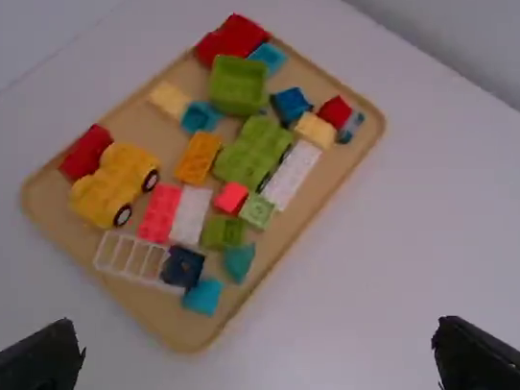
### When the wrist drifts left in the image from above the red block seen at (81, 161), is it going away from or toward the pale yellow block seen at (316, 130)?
away from

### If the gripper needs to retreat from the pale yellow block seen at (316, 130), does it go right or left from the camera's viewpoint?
left

